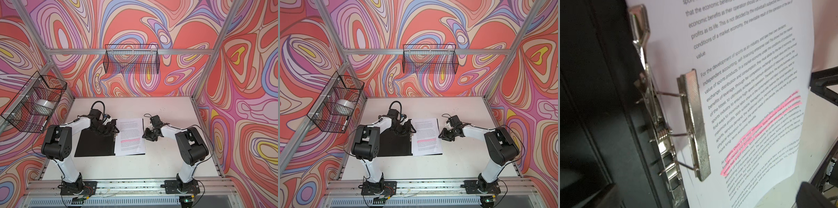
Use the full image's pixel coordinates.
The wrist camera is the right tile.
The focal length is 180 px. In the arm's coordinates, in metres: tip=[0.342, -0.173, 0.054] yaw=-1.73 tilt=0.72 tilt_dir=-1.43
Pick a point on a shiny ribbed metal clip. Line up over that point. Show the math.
Shiny ribbed metal clip: pixel (695, 124)
Spot straight below the gripper: (665, 159)
Offset right in the picture ≈ 0.007 m
Offset up in the picture ≈ 0.032 m
Picture right, in the arm's axes = (cos(yaw), sin(yaw)) = (cos(-1.73), sin(-1.73)) = (-0.159, -0.987)
Picture up, in the arm's axes = (-sin(yaw), cos(yaw)) = (0.987, -0.159)
Move = offset right × picture right + offset up × picture up = 0.007 × (-0.159, -0.987) + 0.032 × (0.987, -0.159) = (0.030, -0.012) m
Goal = tip + move = (0.342, -0.173) + (0.030, -0.012) = (0.372, -0.185) m
Distance to move = √(0.030² + (-0.012)²) = 0.032 m
Lined up before moving (within 0.02 m)? 0.032 ≥ 0.02, so no
